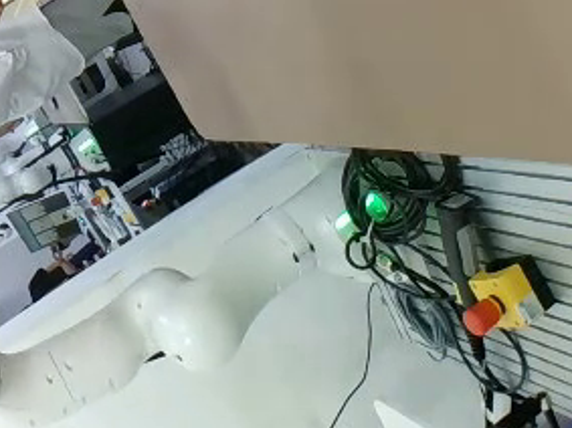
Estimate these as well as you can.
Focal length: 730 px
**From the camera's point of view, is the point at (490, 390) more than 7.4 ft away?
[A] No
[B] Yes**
A

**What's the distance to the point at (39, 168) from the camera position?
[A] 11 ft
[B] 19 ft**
A

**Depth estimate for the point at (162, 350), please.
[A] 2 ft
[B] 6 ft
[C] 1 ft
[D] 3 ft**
D

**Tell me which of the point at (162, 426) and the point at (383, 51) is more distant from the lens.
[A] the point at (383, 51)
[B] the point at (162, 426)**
B

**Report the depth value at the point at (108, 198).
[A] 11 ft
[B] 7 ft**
A

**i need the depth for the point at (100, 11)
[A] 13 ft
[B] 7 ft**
B

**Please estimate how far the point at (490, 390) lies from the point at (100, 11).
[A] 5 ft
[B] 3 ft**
A

